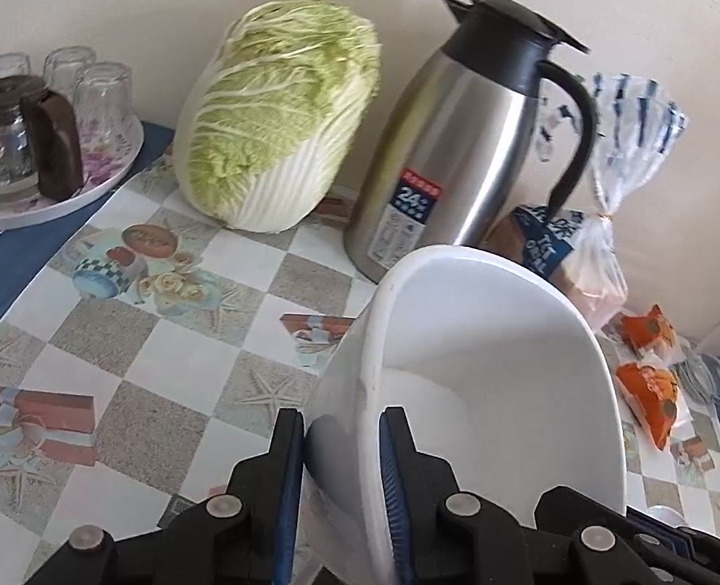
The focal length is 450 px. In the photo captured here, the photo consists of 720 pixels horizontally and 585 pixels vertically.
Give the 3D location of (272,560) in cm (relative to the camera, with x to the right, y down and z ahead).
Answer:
(-1.5, 4.7, 6.7)

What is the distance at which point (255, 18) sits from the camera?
0.29 meters

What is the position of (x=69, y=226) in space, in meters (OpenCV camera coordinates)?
(-0.261, -0.062, 0.341)

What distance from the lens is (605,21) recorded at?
0.35 m

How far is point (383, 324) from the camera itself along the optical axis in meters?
0.10

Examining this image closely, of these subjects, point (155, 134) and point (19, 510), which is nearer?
point (19, 510)

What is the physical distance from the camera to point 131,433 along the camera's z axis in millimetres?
247

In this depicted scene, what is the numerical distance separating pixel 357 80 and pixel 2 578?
1.339 feet

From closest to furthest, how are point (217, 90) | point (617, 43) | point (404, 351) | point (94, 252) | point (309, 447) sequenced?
point (309, 447) < point (404, 351) < point (217, 90) < point (94, 252) < point (617, 43)

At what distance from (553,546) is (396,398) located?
0.10 meters

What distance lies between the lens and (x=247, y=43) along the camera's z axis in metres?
0.29

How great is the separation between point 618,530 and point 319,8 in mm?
367

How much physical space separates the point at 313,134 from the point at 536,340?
24.1cm

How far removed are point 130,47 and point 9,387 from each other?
41.7cm

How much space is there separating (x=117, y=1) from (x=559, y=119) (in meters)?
0.50

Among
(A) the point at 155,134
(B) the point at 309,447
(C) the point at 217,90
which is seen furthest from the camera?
(A) the point at 155,134

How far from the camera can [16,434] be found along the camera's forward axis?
0.21m

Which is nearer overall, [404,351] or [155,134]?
[404,351]

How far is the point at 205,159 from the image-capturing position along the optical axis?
0.32 m

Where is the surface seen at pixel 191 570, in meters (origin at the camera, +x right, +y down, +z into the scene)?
(-0.027, 0.045, 0.059)

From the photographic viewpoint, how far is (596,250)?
37.1cm

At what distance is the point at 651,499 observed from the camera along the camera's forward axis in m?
0.34

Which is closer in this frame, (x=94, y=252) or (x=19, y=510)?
(x=19, y=510)
